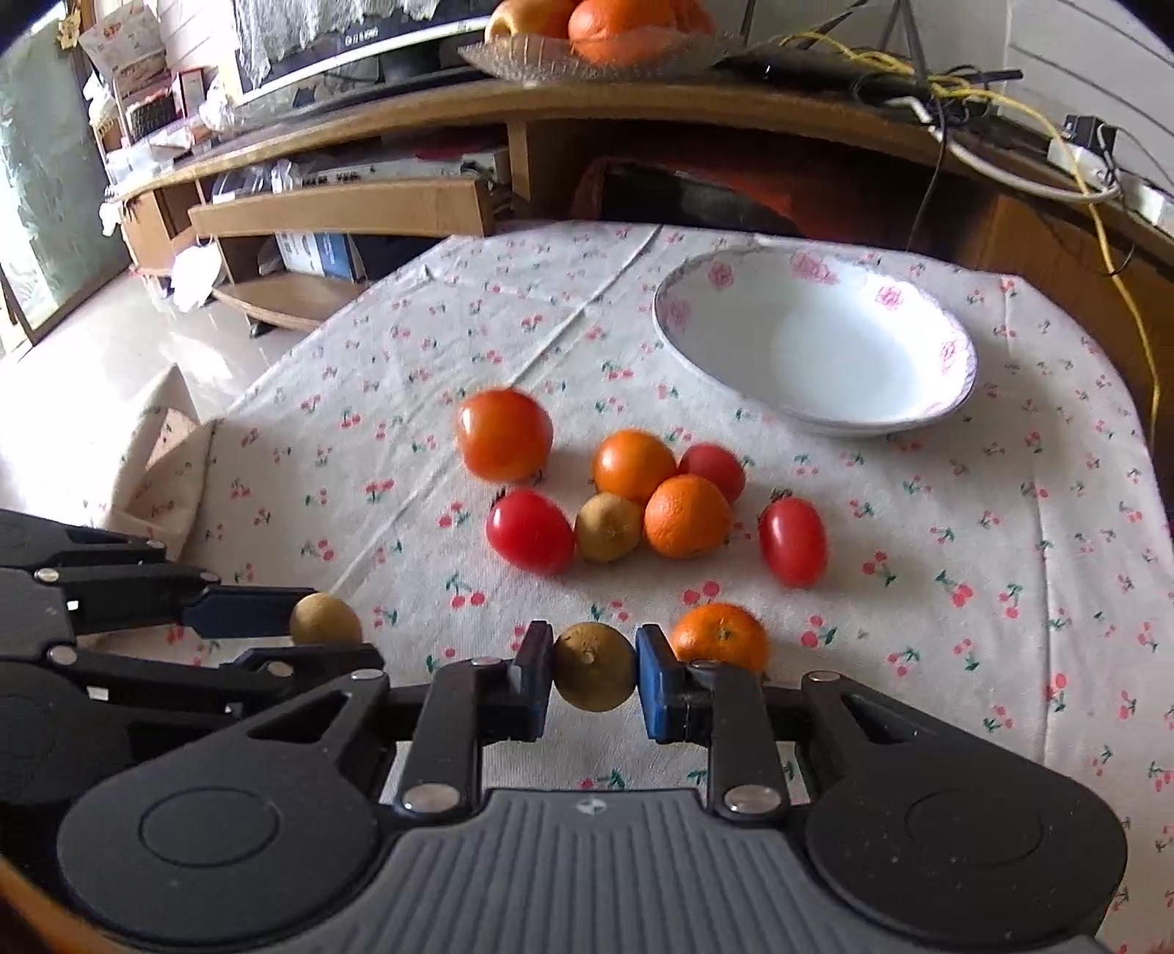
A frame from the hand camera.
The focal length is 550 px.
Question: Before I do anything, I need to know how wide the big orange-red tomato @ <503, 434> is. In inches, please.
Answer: It's about 1.6 inches across.

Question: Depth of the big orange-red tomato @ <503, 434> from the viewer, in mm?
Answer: About 225 millimeters from the camera.

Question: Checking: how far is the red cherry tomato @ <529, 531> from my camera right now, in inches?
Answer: Close to 8.0 inches.

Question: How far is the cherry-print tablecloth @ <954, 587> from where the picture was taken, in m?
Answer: The cherry-print tablecloth @ <954, 587> sits about 0.191 meters away.

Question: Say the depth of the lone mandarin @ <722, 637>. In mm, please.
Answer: Looks like 168 millimeters.

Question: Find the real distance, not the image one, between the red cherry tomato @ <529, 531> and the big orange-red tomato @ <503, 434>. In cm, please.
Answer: They're about 4.7 centimeters apart.

